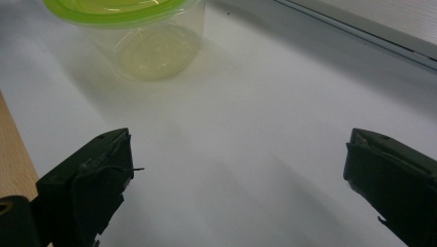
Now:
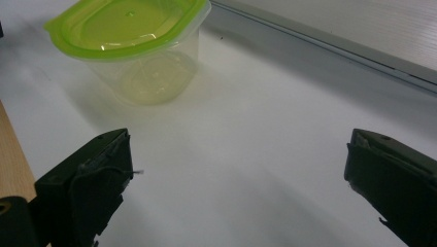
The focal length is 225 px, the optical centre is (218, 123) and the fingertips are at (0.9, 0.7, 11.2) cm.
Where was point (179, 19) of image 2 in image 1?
out of view
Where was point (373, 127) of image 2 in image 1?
[383, 111]
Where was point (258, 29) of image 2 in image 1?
[267, 5]
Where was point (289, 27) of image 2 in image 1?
[301, 4]
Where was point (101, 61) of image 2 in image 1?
[97, 26]
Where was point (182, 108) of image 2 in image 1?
[185, 86]
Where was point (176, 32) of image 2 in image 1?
out of view
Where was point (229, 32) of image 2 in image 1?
[236, 7]
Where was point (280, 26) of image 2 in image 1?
[292, 2]
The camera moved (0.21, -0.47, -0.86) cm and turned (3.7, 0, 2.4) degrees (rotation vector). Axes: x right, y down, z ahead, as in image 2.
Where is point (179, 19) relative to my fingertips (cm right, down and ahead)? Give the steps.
In image 1: out of view, so can't triangulate
Estimated depth ≈ 14.3 cm
Right of the camera = (x - centre x) × depth / focal length = (179 - 218) × 14.3 / 225 = -2.5 cm
Down from the camera = (y - centre y) × depth / focal length = (19 - 123) × 14.3 / 225 = -6.6 cm
From the fingertips = (right, down, depth) - fingertips = (-2.5, -6.6, 14.3) - (0.9, 0.7, 11.2) = (-3.4, -7.3, 3.1) cm
Between the fingers? no
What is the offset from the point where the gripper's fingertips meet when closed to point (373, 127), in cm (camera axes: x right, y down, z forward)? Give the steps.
In image 1: (383, 111)
Lens distortion: small
Without the rotation = (383, 111) rotated by (-3.7, 0, -2.4) degrees = (382, 119)
Parallax in x = 382 - 373 = 9 px, too small to triangulate
Estimated depth ≈ 15.2 cm
Right of the camera = (x - centre x) × depth / focal length = (373 - 218) × 15.2 / 225 = 10.5 cm
Down from the camera = (y - centre y) × depth / focal length = (127 - 123) × 15.2 / 225 = 0.3 cm
From the fingertips = (right, down, depth) - fingertips = (10.5, 0.3, 15.2) - (0.9, 0.7, 11.2) = (9.6, -0.4, 4.0) cm
Between the fingers? no
